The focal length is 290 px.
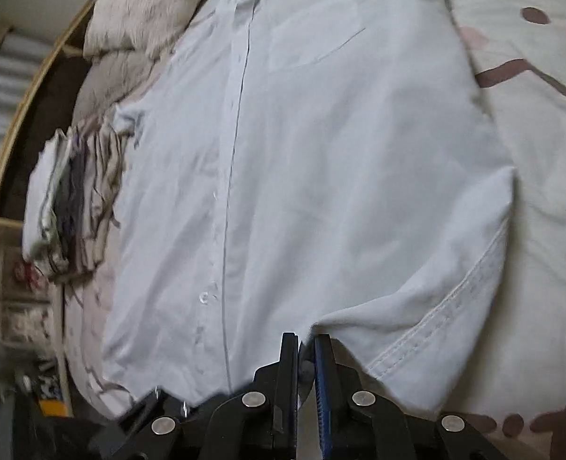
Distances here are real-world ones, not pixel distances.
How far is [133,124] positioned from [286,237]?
540mm

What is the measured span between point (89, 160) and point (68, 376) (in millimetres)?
572

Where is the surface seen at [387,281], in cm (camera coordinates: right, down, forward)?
(5.3, 2.6, 14.0)

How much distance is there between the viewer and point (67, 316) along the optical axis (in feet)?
1.837

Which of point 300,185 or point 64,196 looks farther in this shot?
point 64,196

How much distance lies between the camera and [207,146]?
0.954 ft

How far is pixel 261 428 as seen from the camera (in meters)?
0.065

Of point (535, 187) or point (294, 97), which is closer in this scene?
point (535, 187)

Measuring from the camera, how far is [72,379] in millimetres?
561

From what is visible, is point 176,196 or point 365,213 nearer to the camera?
point 365,213

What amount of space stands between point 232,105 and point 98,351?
1.463ft

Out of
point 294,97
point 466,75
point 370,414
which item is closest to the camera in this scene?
point 370,414

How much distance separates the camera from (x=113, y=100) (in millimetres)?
651

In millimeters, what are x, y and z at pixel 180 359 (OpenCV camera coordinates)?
(-95, 114, 232)

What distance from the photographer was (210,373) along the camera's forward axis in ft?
0.666

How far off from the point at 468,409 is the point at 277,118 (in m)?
0.237

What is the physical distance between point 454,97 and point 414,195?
0.068 m

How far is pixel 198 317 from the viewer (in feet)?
0.769

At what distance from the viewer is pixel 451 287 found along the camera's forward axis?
0.113 m

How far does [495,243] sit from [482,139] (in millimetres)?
58

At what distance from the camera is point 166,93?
0.454 m

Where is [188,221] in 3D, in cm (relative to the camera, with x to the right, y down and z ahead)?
(-9.5, -1.0, 28.1)

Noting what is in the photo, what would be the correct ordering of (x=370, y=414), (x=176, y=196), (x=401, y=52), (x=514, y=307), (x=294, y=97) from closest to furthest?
(x=370, y=414), (x=514, y=307), (x=401, y=52), (x=294, y=97), (x=176, y=196)
